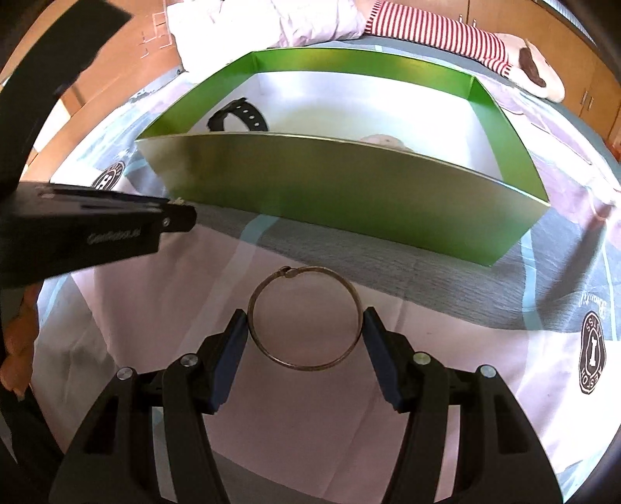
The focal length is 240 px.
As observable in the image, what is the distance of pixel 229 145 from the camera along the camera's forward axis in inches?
4.57

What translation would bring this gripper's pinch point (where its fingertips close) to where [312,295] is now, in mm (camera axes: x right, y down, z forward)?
(2, -12, 9)

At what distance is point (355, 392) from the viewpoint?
109mm

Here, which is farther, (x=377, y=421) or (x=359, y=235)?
(x=359, y=235)

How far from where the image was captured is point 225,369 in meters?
0.079

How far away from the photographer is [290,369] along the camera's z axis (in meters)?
0.119

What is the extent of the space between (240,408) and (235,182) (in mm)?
137

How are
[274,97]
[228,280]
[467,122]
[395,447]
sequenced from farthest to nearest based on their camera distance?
[274,97] > [467,122] > [228,280] > [395,447]

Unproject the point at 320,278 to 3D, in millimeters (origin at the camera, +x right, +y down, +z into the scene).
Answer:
(8, 15, 142)

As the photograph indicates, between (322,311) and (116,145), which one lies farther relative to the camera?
(116,145)

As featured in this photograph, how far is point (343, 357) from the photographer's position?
0.118 m

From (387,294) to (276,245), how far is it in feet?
0.250

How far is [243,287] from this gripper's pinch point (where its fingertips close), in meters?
0.046

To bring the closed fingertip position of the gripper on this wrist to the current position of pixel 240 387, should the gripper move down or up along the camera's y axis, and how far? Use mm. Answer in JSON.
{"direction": "down", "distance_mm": 39}

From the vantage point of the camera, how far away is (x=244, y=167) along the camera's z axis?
13.0 cm

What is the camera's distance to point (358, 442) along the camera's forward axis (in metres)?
0.095

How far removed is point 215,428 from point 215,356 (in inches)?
2.78

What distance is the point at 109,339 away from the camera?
13.0 cm

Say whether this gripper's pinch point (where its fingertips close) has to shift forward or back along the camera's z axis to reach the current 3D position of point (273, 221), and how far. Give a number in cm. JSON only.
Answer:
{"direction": "forward", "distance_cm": 3.6}

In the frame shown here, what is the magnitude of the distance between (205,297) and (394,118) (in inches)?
10.18

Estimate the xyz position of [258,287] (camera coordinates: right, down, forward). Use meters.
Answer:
(-0.029, 0.021, 0.141)

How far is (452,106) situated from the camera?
203 millimetres

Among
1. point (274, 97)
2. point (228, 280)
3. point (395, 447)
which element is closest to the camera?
point (395, 447)

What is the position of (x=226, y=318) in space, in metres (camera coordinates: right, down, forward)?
(-0.049, 0.039, 0.135)

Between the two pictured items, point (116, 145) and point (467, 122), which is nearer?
point (467, 122)

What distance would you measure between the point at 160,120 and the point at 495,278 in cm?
28.2

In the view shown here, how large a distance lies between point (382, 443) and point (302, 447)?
4.3 cm
